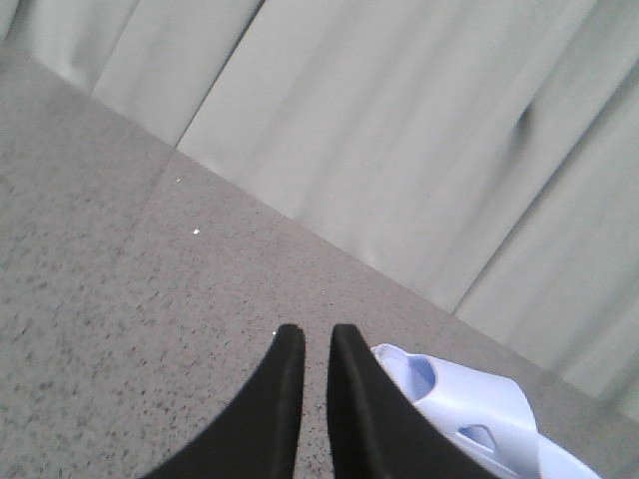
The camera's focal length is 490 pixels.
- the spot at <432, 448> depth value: 68 mm
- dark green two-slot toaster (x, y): Not in view
